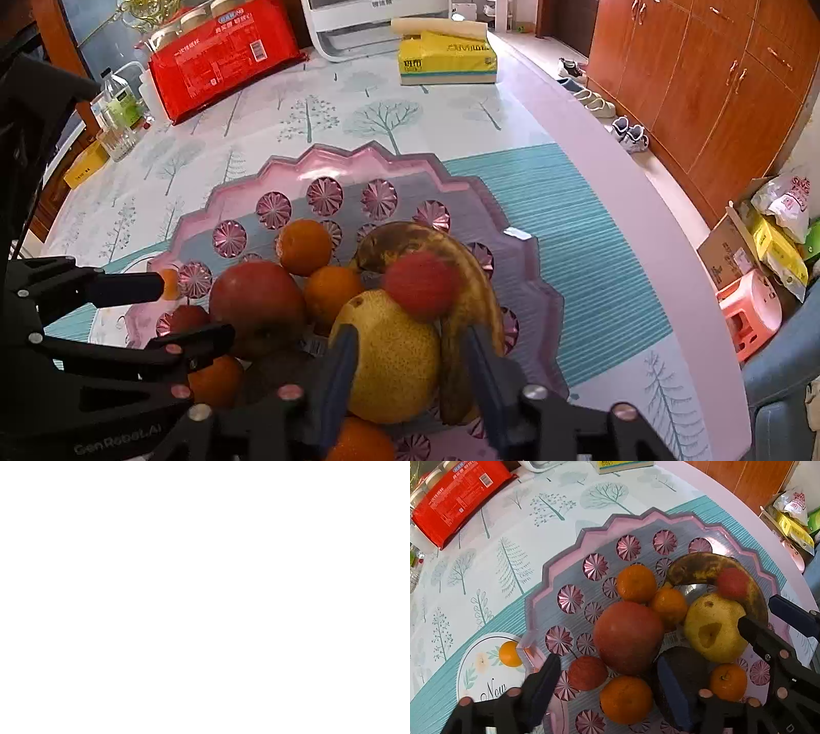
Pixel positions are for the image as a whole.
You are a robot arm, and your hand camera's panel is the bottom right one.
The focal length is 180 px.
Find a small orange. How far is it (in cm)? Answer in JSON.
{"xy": [509, 654], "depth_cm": 18.1}
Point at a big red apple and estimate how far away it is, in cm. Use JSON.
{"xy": [628, 637], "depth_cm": 13.9}
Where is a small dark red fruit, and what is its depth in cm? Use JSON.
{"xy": [587, 673], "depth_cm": 13.7}
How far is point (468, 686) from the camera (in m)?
0.198
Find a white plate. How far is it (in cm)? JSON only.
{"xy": [474, 676], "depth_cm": 20.2}
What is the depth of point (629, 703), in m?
0.129
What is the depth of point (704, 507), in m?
0.251
